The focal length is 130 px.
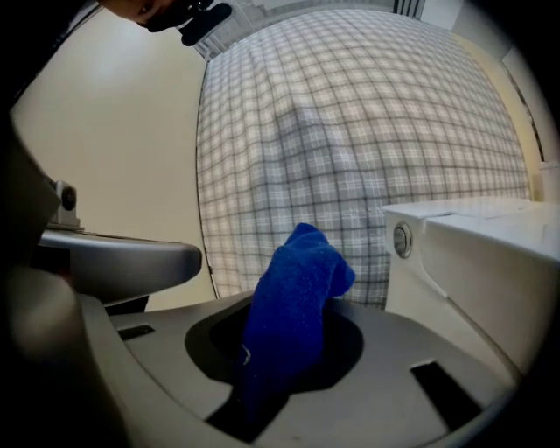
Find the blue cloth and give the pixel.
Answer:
(292, 305)

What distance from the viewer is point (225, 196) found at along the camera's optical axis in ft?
1.668

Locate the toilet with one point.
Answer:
[477,262]

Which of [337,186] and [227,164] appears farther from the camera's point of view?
[227,164]

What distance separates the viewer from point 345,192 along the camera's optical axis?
1.075ft

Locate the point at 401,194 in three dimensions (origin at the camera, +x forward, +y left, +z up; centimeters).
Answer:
(27.8, -33.0, 7.5)

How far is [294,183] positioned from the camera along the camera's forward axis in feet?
1.291

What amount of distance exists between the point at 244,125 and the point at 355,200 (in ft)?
1.586

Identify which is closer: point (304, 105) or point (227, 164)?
point (304, 105)

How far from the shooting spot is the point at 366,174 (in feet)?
1.012

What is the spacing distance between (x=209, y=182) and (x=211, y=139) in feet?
0.691

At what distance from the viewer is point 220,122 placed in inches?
19.41

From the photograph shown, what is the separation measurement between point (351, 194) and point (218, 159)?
20.94 inches

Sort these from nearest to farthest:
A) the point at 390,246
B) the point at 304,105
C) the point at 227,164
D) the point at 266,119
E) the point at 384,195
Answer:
the point at 390,246 < the point at 384,195 < the point at 304,105 < the point at 266,119 < the point at 227,164

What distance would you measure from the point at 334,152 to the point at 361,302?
0.449 m

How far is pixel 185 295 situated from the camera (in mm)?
505

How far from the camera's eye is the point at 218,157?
511 mm

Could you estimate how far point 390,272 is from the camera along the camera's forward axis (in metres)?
0.173

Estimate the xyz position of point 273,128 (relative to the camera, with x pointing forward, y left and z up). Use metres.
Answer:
(0.402, 0.020, 0.329)
